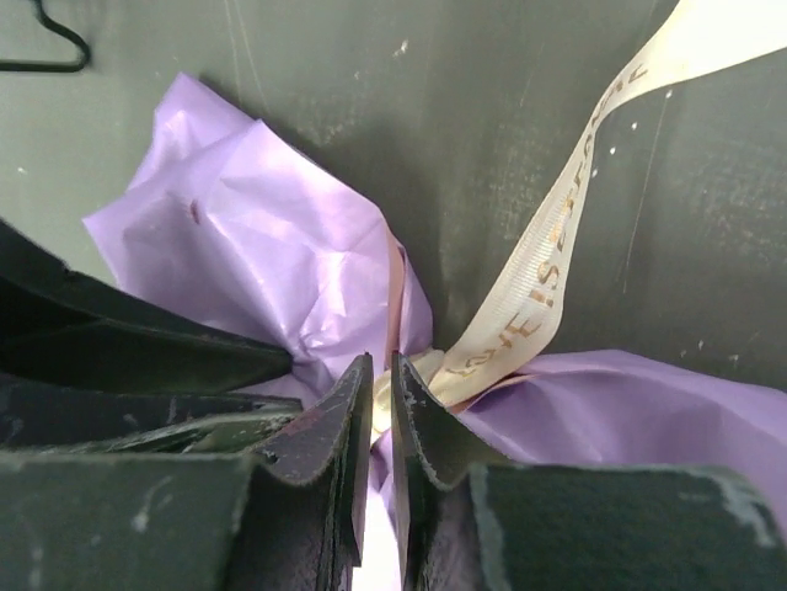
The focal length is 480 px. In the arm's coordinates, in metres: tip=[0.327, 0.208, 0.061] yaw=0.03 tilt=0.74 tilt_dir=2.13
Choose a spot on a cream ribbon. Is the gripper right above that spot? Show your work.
Cream ribbon: at (708, 36)
Going straight down, the gripper lands at: (411, 340)
Offset right in the image ≈ 0.080 m
Offset up in the image ≈ 0.095 m
Image right, in the arm's axes = (cos(yaw), sin(yaw)) = (cos(0.03), sin(0.03)) = (1.000, 0.030)
Image up, in the arm's axes = (-sin(yaw), cos(yaw)) = (-0.030, 1.000)
Move = offset right × image right + offset up × image up = 0.080 × (1.000, 0.030) + 0.095 × (-0.030, 1.000) = (0.077, 0.097) m
Target = tip + move = (0.327, 0.208) + (0.077, 0.097) = (0.404, 0.305) m
Length of the move = √(0.077² + 0.097²) = 0.124 m
Lined up (within 0.02 m)? 0.124 ≥ 0.02, so no
